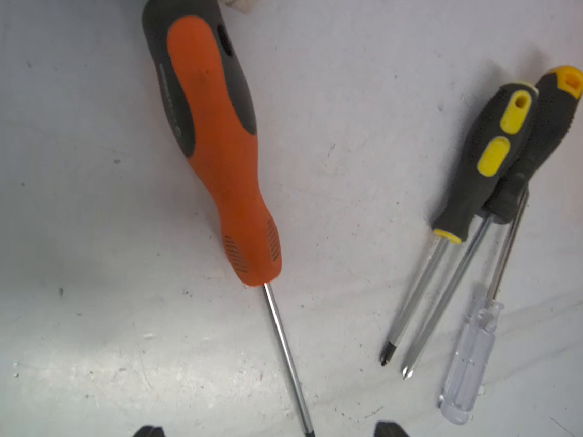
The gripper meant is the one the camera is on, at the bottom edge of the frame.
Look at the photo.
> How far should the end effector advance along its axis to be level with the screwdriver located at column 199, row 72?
55 mm
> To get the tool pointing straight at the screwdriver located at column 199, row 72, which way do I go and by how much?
18 mm to the left / 83 mm up
